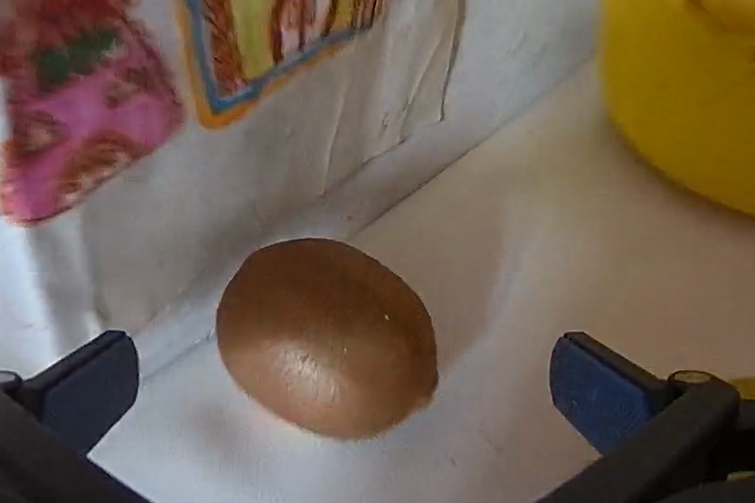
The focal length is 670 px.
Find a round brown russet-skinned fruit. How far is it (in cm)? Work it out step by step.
Position in the image: (325, 338)
Edges: (234, 276), (426, 404)
Size in pixels = √((426 - 234)² + (404 - 276)²) = 231 px
Actual size ≈ 6.3 cm
Depth = focal length × actual size / size in pixels = 670 × 6.3 / 231 = 18.3 cm
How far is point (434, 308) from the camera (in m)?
0.23
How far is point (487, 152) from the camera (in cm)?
30.8
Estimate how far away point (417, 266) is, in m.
0.24
